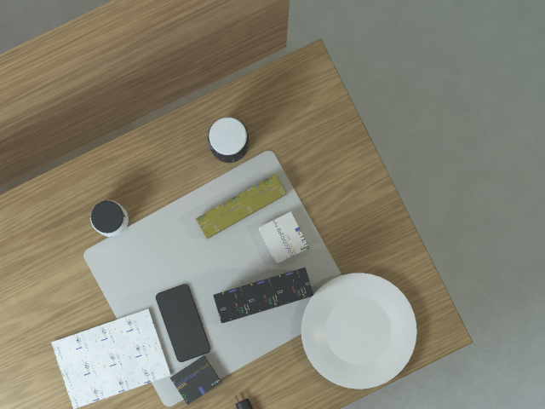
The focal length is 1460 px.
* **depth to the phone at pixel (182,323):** 3.12 metres.
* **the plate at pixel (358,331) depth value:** 3.13 metres.
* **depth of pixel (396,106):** 4.05 metres.
